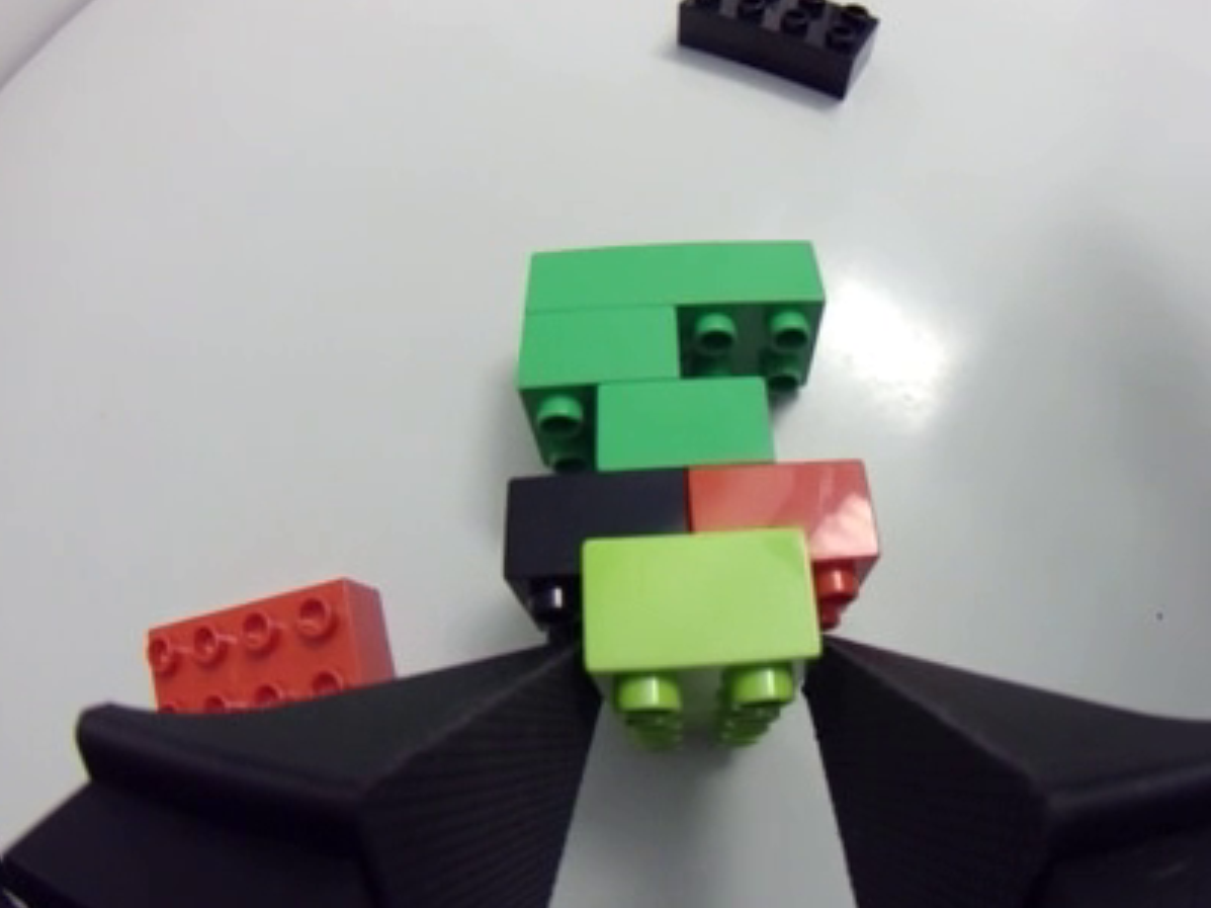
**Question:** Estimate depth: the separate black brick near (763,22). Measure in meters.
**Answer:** Looks like 0.192 m.

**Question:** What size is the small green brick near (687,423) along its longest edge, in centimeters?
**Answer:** Roughly 3.1 cm.

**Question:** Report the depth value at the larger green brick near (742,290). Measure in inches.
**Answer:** Roughly 5.5 in from the viewpoint.

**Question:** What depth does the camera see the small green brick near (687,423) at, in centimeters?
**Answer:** 12.4 cm from the camera.

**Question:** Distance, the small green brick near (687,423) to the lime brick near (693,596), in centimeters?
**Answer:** Estimated: 4.1 cm.

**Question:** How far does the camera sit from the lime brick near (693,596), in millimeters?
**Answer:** That's 91 mm.

